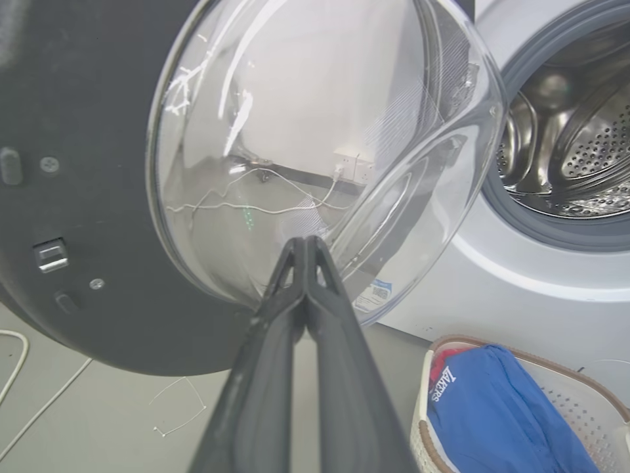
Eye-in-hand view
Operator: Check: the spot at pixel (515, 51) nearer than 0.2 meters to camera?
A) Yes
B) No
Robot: B)
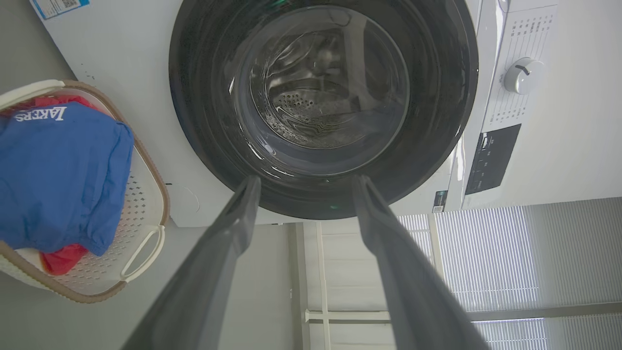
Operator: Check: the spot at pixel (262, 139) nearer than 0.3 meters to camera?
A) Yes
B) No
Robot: B)
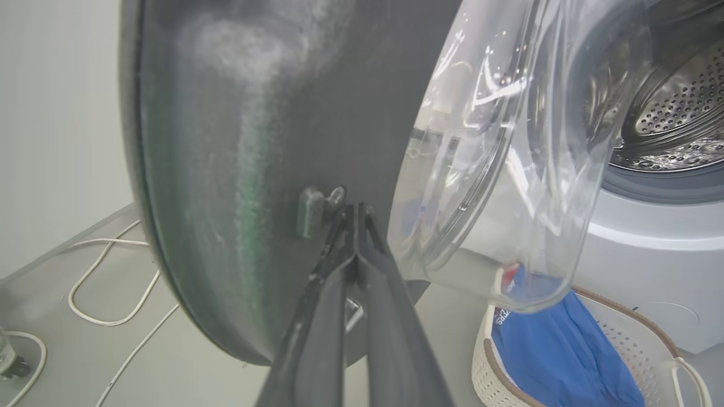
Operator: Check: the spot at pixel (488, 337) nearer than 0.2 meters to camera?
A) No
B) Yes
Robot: A)
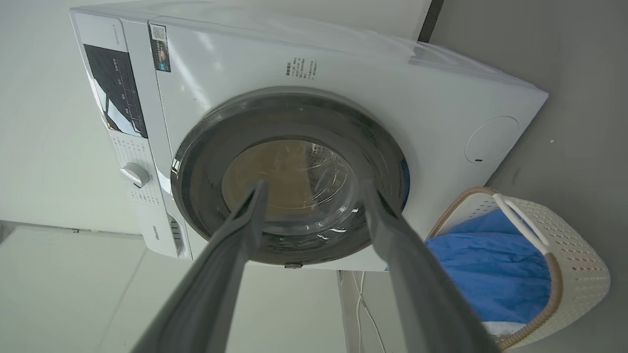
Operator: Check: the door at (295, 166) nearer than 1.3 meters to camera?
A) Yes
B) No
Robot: A)
